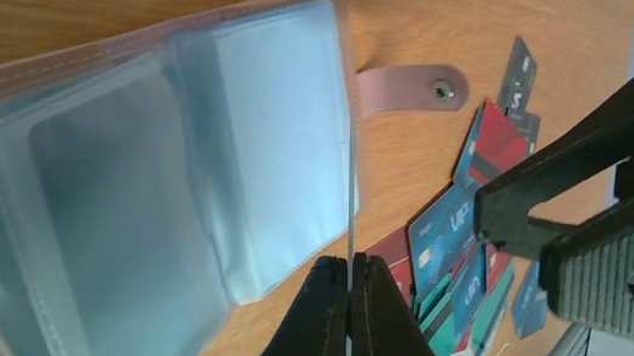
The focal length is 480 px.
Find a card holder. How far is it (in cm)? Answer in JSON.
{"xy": [156, 171], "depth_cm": 12.4}
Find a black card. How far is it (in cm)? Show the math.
Pixel: (523, 67)
Edges: (509, 115), (527, 47)
Size in pixels = √((527 - 509)² + (115 - 47)²) = 70 px
Physical size ≈ 5.5 cm
Distance from the camera = focal length · physical size / size in pixels = 480 · 5.5 / 70 = 37.7 cm
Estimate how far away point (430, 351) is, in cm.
6.0
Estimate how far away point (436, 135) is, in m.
0.275
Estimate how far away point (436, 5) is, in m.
0.252
